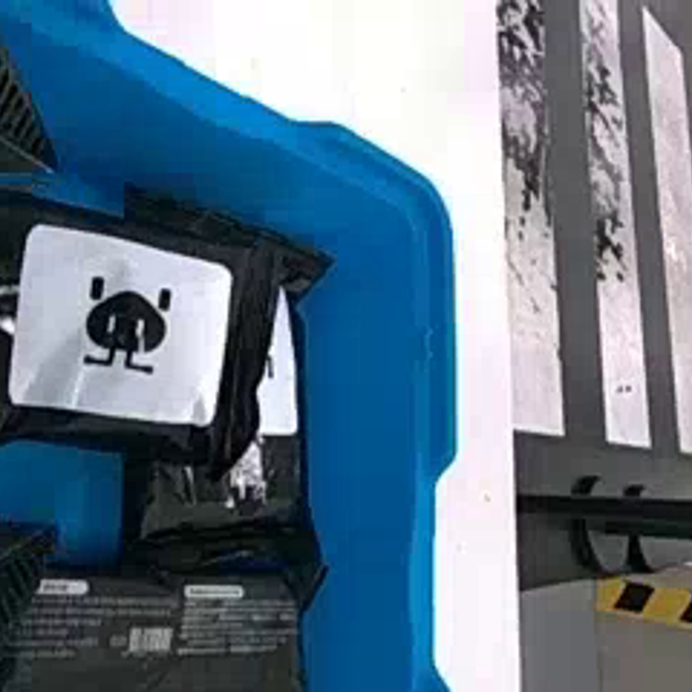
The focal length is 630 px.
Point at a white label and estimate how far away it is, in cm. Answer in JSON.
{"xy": [122, 301], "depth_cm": 19.4}
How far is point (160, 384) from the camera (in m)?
0.199
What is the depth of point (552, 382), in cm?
201.2
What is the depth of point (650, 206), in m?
2.822
